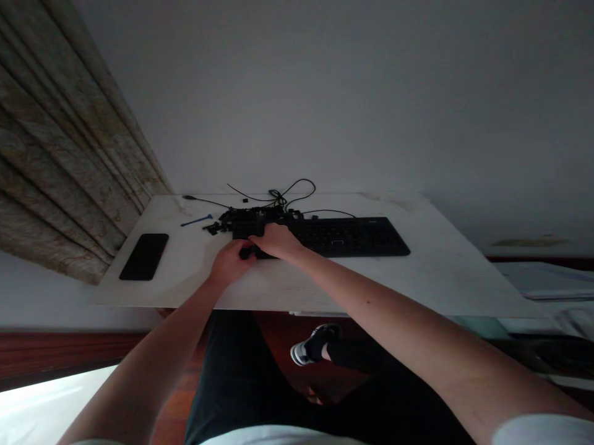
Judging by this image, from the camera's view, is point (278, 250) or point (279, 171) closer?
point (278, 250)

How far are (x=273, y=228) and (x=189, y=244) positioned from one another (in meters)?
0.247

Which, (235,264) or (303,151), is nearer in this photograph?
(235,264)

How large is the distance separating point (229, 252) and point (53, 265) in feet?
1.060

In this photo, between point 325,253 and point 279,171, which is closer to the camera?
point 325,253

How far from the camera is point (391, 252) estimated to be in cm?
53.0

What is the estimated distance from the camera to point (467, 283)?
1.620 feet

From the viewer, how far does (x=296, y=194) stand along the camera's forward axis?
0.620 meters

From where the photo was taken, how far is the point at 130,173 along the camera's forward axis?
0.387 meters

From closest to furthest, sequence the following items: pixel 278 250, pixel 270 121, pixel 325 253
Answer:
pixel 278 250, pixel 325 253, pixel 270 121

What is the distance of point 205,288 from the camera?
1.115ft

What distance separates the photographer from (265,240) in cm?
36.6

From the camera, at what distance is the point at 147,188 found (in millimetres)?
502

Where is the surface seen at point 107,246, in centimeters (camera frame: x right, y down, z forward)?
(-43.7, 7.7, 35.2)

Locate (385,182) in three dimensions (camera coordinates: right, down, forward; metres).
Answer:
(0.258, -0.166, 0.697)

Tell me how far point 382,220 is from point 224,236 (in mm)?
425

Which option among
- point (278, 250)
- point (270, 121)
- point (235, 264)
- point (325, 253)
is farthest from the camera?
point (270, 121)

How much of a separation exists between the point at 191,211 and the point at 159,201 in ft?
0.444

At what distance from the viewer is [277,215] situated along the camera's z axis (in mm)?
571

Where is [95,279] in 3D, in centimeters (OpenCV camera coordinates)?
(-46.0, 17.9, 34.1)

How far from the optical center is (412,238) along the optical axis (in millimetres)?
581

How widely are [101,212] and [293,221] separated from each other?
467 mm

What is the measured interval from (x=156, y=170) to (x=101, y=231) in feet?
0.868
